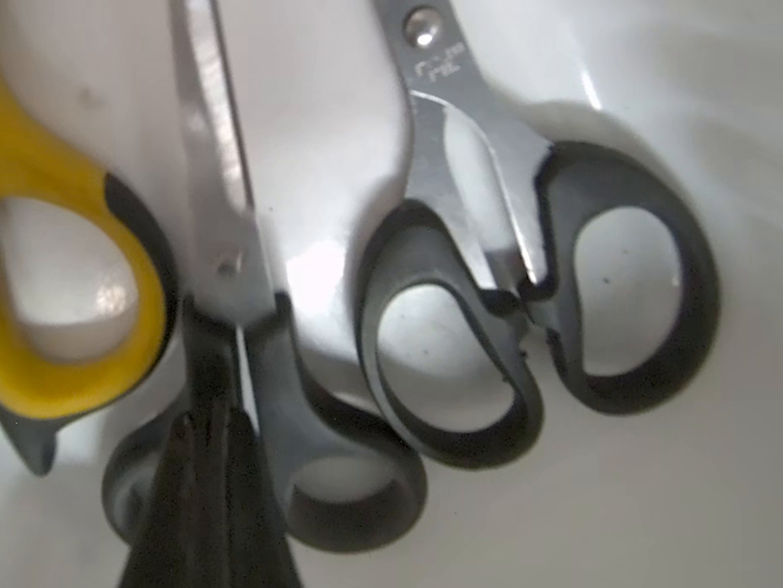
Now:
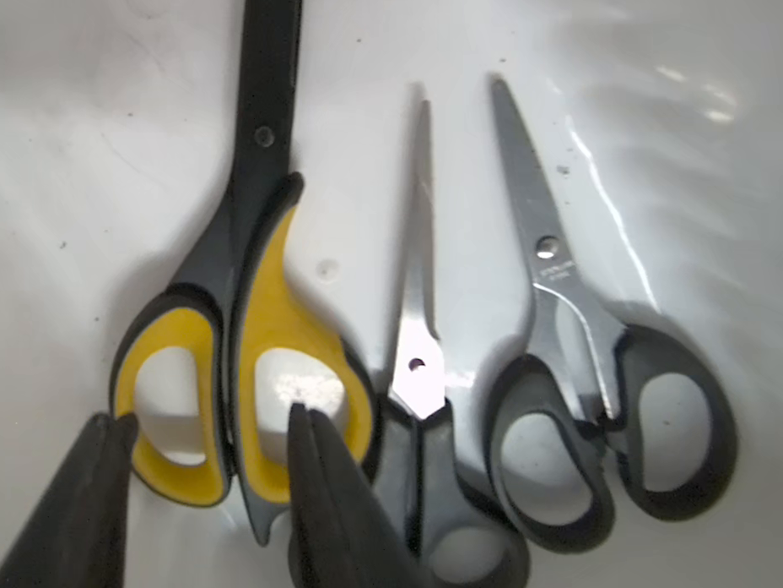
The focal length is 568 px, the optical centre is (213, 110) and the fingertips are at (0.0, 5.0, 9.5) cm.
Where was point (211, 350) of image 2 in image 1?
out of view
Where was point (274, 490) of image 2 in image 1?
[41, 404]
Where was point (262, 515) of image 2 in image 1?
[32, 437]
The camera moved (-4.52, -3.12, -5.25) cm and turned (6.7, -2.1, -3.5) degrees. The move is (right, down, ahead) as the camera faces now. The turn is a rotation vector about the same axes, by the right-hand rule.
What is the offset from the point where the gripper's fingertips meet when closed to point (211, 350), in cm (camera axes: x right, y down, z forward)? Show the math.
Match in image 1: out of view, so can't triangulate
Depth by eye ≈ 14.3 cm
Right of the camera ≈ 0.0 cm
Down from the camera ≈ 5.6 cm
Offset = (right, down, depth) - fingertips = (0.0, 5.6, 14.3) - (0.0, 5.0, 9.5) = (0.0, 0.6, 4.8) cm
Between the fingers? no
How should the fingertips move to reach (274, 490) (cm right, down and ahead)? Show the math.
Match in image 1: (41, 404)
Lens distortion: small
Without the rotation = (41, 404) rotated by (-6.7, 2.1, 3.5) degrees = (32, 478)
Parallax in x = 32 - 274 = -242 px
Pixels from centre = 32 - 213 = -181 px
Depth = (focal length × move right - pixels from centre × move ahead) / parallax = (568 × (-4.52) - (-181) × (-5.25)) / (-242) = (-2567.36 - 950.25) / (-242) = -3517.61 / (-242) = 14.5 cm
Right of the camera ≈ 1.6 cm
Down from the camera ≈ 9.1 cm
Offset = (right, down, depth) - fingertips = (1.6, 9.1, 14.5) - (0.0, 5.0, 9.5) = (1.6, 4.1, 5.0) cm
Between the fingers? no
